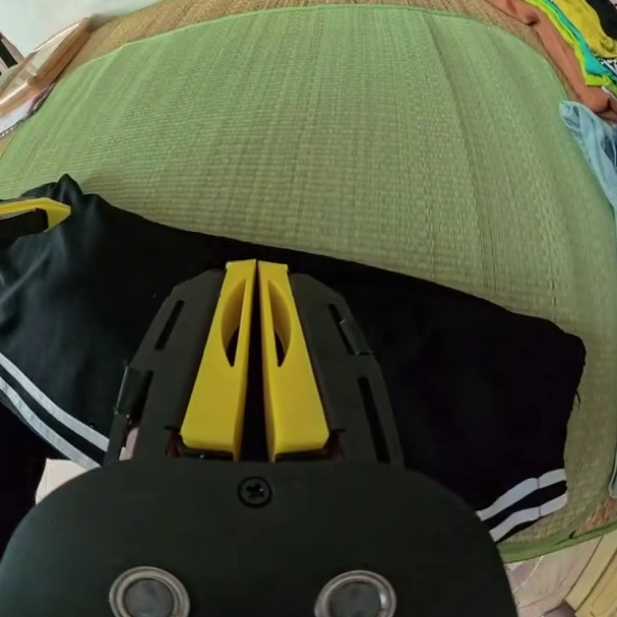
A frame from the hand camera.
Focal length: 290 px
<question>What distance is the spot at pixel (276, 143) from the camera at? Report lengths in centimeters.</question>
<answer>Close to 31 centimeters.</answer>
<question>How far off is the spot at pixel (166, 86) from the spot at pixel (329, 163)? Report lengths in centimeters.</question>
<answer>My estimate is 37 centimeters.</answer>
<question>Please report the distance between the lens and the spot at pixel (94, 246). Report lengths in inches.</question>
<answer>Somewhere near 11 inches.</answer>
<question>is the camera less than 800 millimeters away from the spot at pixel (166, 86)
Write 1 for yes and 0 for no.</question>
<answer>1</answer>
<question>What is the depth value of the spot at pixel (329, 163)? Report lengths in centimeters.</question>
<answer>The camera is 30 centimeters from the spot at pixel (329, 163).</answer>
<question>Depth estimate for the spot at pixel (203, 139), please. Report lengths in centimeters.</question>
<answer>Estimated at 33 centimeters.</answer>
